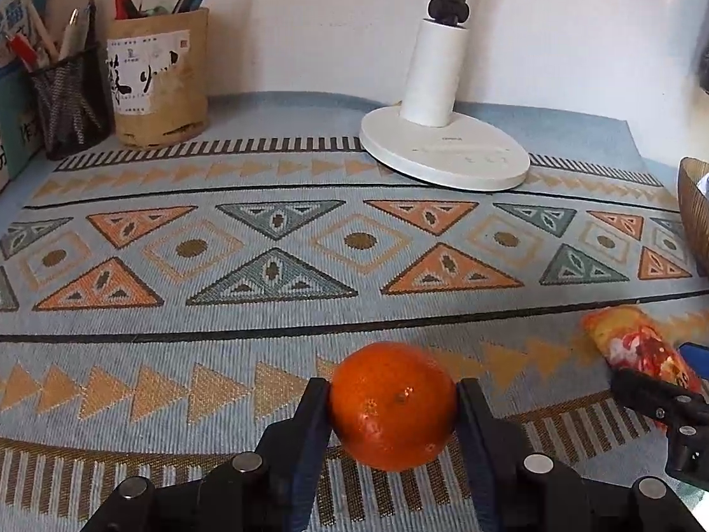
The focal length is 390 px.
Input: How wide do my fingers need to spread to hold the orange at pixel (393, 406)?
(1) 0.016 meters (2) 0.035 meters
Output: 2
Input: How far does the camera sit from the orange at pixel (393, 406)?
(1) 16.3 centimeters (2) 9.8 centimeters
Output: 2
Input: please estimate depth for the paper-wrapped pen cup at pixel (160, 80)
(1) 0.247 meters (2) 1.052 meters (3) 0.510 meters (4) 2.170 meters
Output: 1
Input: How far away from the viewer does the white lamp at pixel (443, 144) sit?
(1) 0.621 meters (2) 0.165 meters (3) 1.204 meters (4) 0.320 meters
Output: 4
